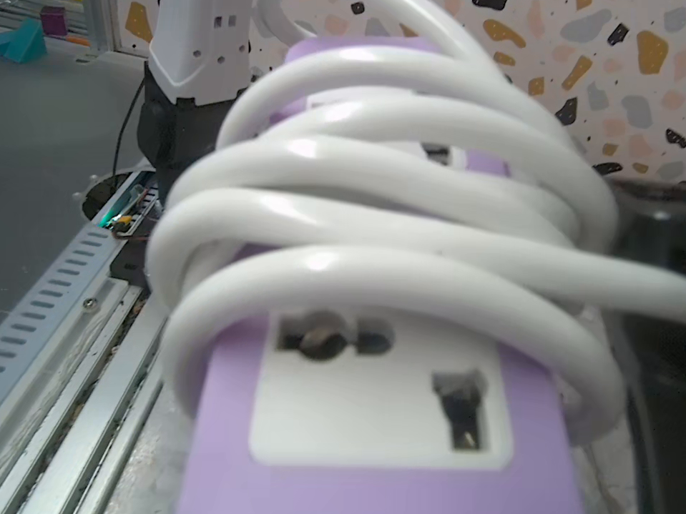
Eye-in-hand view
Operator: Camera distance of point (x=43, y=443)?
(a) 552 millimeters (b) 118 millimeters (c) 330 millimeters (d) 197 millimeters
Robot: c
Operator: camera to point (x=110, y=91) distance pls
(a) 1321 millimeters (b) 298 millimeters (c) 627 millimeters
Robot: c
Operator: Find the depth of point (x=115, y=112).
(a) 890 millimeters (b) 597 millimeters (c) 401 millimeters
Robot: b
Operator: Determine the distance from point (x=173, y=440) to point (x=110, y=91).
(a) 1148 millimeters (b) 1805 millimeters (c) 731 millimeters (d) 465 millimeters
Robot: d
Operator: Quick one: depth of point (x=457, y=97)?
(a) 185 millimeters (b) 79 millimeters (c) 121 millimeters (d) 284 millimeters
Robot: b
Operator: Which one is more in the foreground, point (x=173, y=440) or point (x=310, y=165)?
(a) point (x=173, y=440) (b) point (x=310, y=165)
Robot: b
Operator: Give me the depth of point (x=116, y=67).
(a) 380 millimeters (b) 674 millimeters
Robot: b
